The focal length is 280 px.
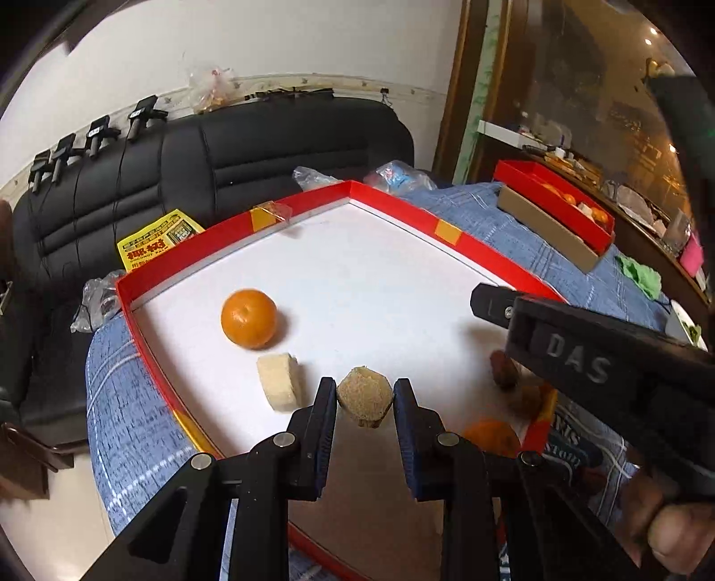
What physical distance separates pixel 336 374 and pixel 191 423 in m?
0.083

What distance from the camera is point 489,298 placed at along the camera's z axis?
0.126 m

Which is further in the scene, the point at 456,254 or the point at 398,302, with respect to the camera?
the point at 456,254

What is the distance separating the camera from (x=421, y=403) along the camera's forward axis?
149 millimetres

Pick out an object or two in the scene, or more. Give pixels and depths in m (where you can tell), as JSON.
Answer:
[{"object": "pale wedge", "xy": [279, 387], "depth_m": 0.116}, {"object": "black sofa", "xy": [268, 148], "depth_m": 0.818}, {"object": "yellow packet", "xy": [157, 239], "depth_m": 0.596}, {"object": "large red-rimmed white tray", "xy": [148, 353]}]

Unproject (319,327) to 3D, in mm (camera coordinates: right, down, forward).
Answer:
(-25, 6, 174)

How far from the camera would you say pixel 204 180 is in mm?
749

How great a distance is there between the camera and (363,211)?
29.1 centimetres

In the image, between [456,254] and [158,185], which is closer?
[456,254]

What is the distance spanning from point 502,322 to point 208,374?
0.159 m

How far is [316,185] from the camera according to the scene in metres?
0.764

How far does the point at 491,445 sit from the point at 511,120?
1340 millimetres

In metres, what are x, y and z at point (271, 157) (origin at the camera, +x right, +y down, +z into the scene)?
(-0.318, -0.578, 0.840)

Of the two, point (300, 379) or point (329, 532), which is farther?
point (300, 379)

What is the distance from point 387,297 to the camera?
0.203 m

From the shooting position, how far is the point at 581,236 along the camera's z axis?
32.0 centimetres

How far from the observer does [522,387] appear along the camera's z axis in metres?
0.149

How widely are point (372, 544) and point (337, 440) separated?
57mm
